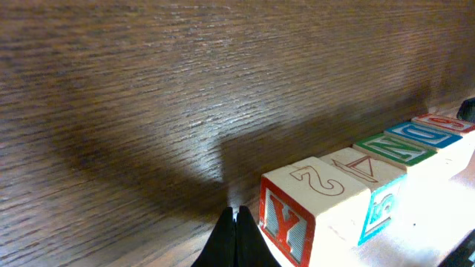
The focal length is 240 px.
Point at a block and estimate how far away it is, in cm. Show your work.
Location: (376, 173)
Edge pixels: (355, 149), (389, 223)
Apparent size = √((389 − 355)² + (223 − 149)²) = 81 px
Physical size ≈ 3.7 cm
Depth = focal length × physical size / apparent size = 240 × 3.7 / 81 = 11.0 cm
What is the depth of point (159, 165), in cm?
7.6
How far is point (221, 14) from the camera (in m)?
0.070
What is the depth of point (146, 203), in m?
0.078
